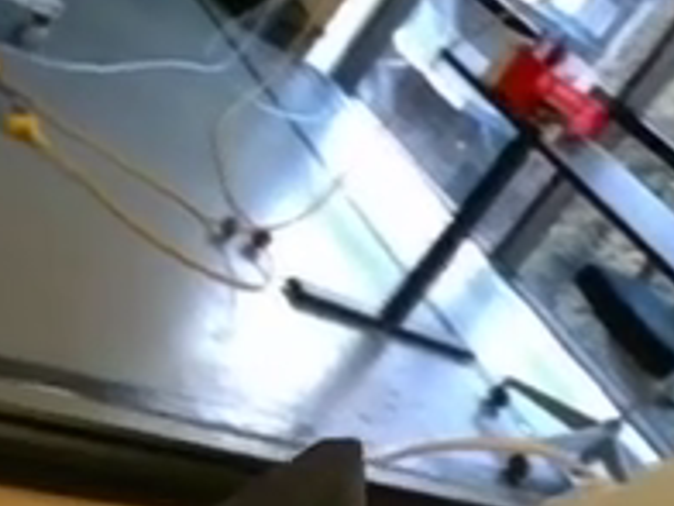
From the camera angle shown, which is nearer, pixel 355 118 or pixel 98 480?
pixel 98 480

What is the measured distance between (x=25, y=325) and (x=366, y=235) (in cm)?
183.2

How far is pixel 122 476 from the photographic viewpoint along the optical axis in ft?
1.33

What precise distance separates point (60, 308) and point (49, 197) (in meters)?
0.46

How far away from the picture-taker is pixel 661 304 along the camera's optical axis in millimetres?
2926

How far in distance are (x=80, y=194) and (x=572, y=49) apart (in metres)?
2.52

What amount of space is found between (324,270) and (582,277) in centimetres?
76.6

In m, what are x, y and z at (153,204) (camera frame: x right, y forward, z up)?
(-0.473, 3.018, 0.124)

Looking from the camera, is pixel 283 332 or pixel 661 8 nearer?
pixel 283 332

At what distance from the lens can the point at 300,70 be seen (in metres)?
5.04

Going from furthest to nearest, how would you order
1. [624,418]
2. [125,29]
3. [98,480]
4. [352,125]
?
[352,125] → [125,29] → [624,418] → [98,480]

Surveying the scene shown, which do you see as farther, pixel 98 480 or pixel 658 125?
pixel 658 125

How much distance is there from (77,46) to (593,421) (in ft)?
6.55

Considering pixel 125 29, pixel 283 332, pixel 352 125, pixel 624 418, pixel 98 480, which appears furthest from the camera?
pixel 352 125

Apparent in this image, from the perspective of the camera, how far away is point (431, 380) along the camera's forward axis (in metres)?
3.18

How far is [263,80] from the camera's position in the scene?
4.63 metres

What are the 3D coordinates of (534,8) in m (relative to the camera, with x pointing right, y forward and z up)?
(0.874, 4.845, 1.065)

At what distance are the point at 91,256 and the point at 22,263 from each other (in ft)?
0.74

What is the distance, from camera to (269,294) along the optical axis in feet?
9.81

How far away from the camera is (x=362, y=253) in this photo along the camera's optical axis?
12.038ft

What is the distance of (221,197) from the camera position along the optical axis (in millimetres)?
3330

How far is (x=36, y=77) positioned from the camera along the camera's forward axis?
324.5 centimetres

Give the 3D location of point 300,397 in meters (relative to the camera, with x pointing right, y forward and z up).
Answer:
(-0.077, 2.612, -0.338)
